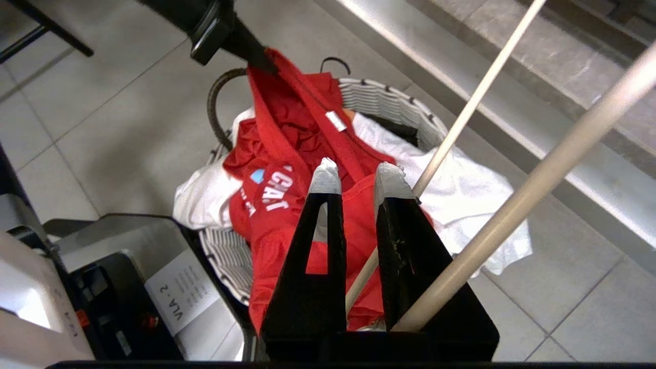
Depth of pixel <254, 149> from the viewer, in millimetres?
448 millimetres
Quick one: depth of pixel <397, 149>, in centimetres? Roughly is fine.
44 centimetres
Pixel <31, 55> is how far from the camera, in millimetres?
1080 millimetres
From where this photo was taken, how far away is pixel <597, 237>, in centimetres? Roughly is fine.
68 centimetres
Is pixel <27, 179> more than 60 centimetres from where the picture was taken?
yes
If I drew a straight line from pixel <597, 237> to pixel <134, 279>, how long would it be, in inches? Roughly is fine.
35 inches
